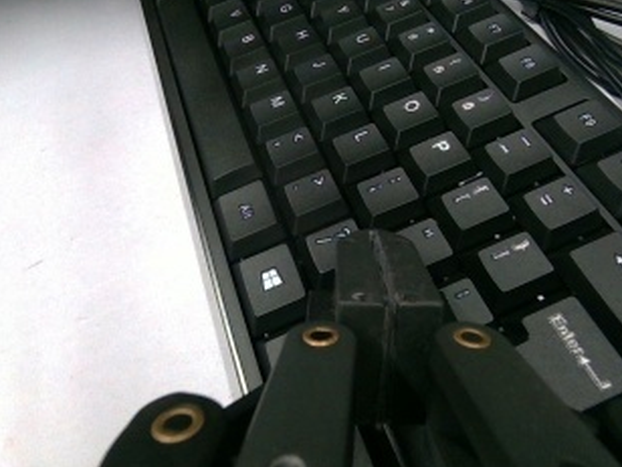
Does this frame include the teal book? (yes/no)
No.
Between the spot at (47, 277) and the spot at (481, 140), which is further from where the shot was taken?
The spot at (47, 277).
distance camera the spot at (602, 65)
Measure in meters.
0.148 meters.
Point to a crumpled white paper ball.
There isn't a crumpled white paper ball in this view.
